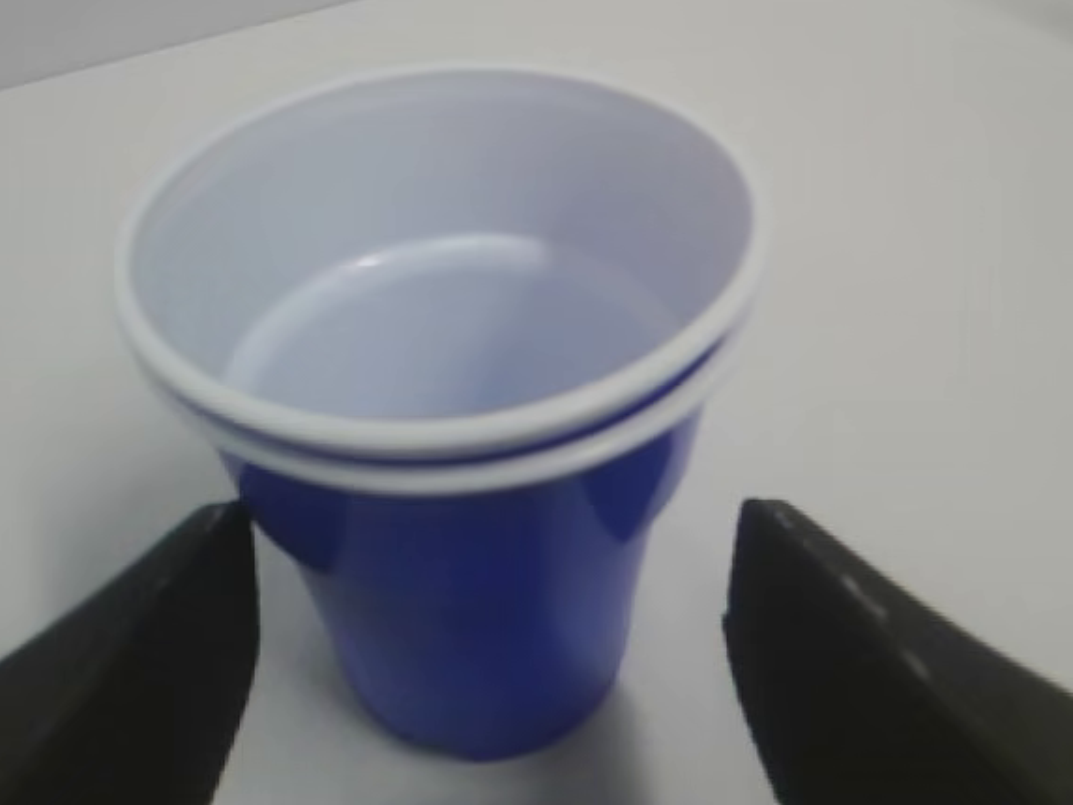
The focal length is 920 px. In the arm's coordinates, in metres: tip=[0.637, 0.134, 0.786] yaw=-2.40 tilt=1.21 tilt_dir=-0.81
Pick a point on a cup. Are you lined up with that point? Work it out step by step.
Cup: at (439, 337)
Going straight down, the gripper lands at: (501, 724)
Gap right in the picture ≈ -0.007 m
Gap up in the picture ≈ 0.036 m
Picture right, in the arm's axes = (cos(yaw), sin(yaw)) = (cos(-2.40), sin(-2.40)) = (-0.737, -0.675)
Picture up, in the arm's axes = (-sin(yaw), cos(yaw)) = (0.675, -0.737)
Move = gap right * picture right + gap up * picture up = -0.007 * (-0.737, -0.675) + 0.036 * (0.675, -0.737) = (0.029, -0.022) m
Target = tip + move = (0.637, 0.134) + (0.029, -0.022) = (0.666, 0.112) m
Distance to move = sqrt(0.029^2 + (-0.022)^2) = 0.036 m
Lined up (within 0.02 m)? 0.036 >= 0.02, so no
